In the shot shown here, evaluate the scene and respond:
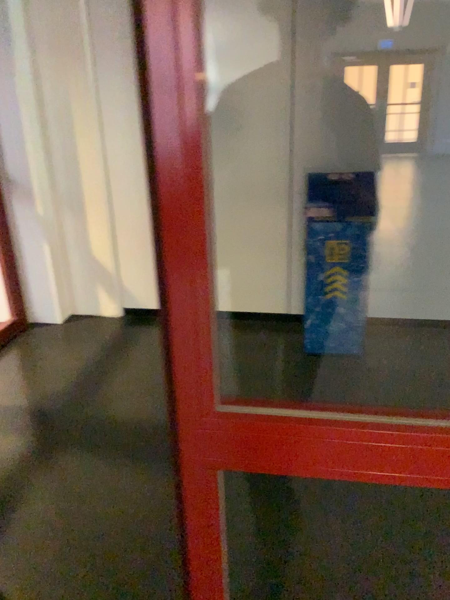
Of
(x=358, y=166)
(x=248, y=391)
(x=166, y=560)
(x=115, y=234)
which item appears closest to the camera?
(x=358, y=166)

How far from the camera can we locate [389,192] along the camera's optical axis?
315 centimetres

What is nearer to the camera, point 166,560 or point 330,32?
point 166,560

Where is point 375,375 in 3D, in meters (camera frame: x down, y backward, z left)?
(0.47, -2.90, -0.87)

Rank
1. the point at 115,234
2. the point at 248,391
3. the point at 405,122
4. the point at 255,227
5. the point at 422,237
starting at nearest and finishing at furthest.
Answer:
the point at 255,227 → the point at 248,391 → the point at 405,122 → the point at 422,237 → the point at 115,234

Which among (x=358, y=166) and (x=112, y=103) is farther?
(x=112, y=103)

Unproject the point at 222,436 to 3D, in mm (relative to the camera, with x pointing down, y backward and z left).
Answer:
(208, -733, 2)

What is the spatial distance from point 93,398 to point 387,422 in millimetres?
2295

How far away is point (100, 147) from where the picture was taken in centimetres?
336

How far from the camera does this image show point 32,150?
329 centimetres

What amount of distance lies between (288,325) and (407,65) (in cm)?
174

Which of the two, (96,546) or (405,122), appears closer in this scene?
(96,546)

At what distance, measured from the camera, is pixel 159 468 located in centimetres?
219

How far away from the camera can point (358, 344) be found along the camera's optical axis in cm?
306

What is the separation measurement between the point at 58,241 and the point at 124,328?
783mm

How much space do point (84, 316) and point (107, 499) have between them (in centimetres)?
198

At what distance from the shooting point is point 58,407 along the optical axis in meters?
2.67

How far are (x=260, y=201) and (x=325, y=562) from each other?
126cm

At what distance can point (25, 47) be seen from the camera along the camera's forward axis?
122 inches

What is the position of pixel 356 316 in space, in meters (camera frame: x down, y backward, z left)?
(0.14, -2.98, -0.79)

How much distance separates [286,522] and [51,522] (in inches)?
35.7

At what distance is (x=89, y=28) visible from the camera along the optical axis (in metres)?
3.08

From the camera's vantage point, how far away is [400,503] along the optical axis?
6.50ft
